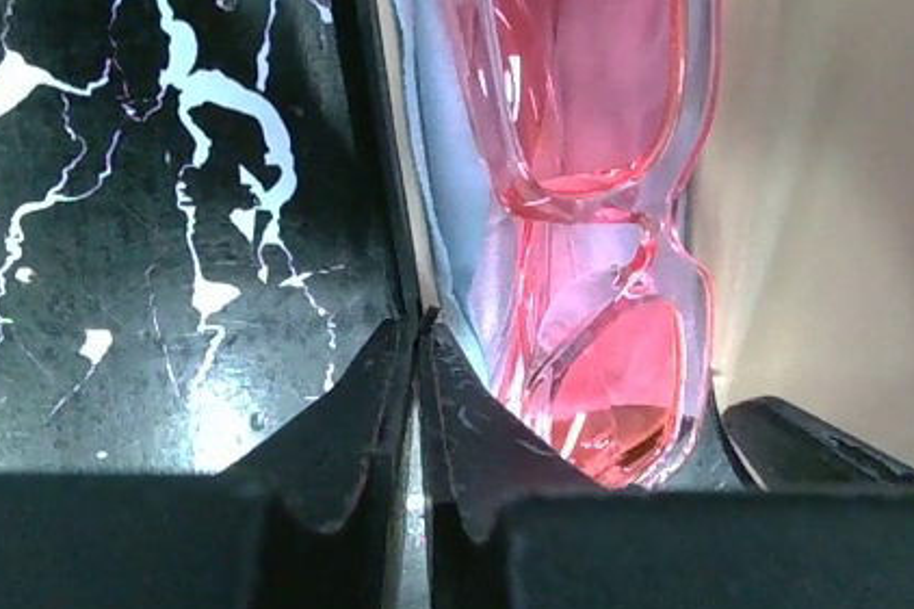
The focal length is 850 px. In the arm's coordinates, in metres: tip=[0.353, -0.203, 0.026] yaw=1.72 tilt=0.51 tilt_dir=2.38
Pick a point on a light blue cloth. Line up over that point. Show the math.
Light blue cloth: pixel (466, 222)
Going straight down, the gripper lands at: (380, 292)
Offset right in the picture ≈ 0.006 m
Offset up in the picture ≈ 0.027 m
Picture right, in the arm's axes = (cos(yaw), sin(yaw)) = (cos(1.72), sin(1.72)) = (-0.149, 0.989)
Picture up, in the arm's axes = (-sin(yaw), cos(yaw)) = (-0.989, -0.149)
Move = offset right × picture right + offset up × picture up = 0.006 × (-0.149, 0.989) + 0.027 × (-0.989, -0.149) = (-0.028, 0.002) m
Goal = tip + move = (0.353, -0.203) + (-0.028, 0.002) = (0.325, -0.201) m
Length of the move = √((-0.028)² + 0.002²) = 0.028 m
Lined up already (within 0.02 m)? 0.028 ≥ 0.02, so no
